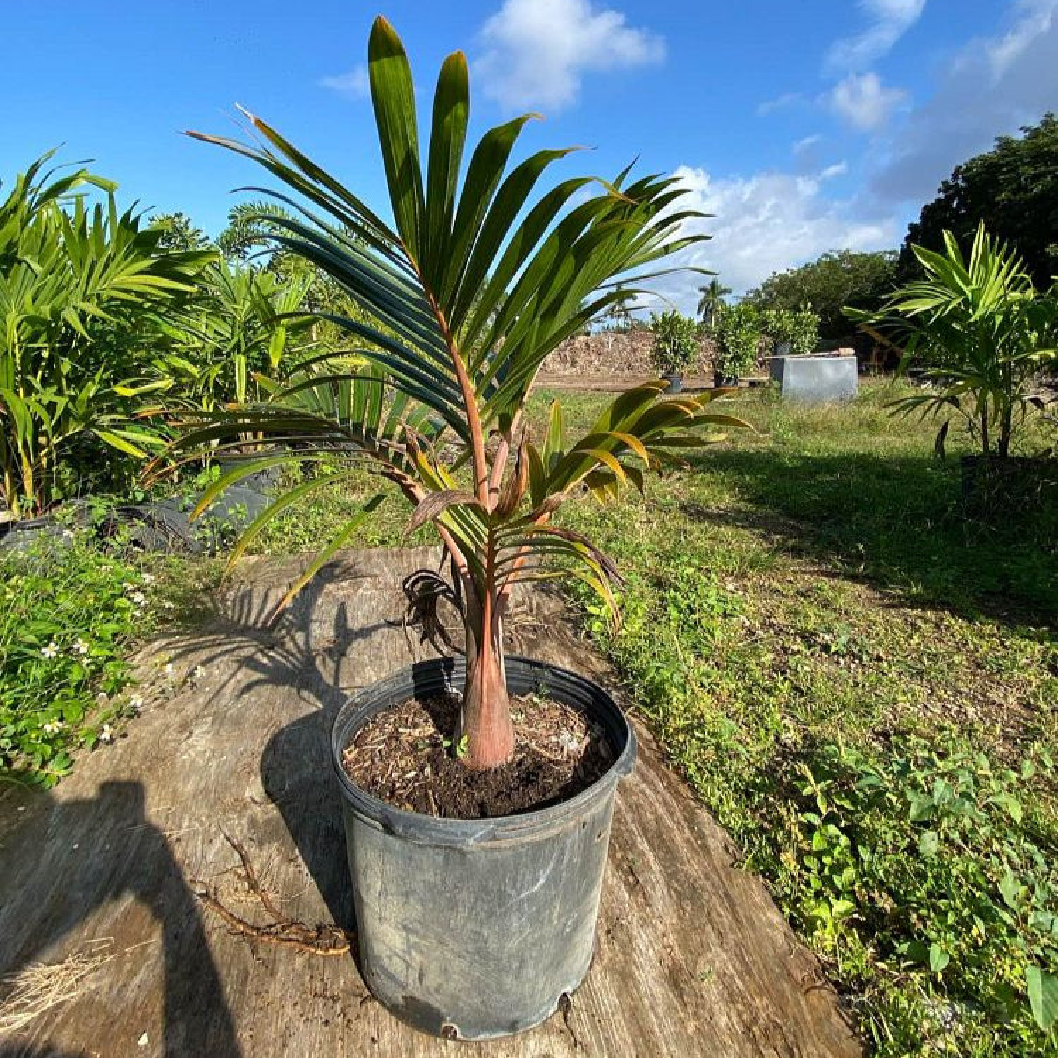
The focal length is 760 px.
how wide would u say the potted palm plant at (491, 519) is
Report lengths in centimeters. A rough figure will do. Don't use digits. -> Fifty-nine centimetres.
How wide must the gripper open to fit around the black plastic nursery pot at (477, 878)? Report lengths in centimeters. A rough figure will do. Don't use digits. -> Thirty centimetres.
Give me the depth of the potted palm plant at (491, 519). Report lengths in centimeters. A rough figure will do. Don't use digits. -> Eighty-three centimetres.
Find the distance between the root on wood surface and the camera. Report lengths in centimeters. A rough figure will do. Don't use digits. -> One hundred fourteen centimetres.
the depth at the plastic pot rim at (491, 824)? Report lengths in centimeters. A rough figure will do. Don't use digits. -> Eighty-four centimetres.
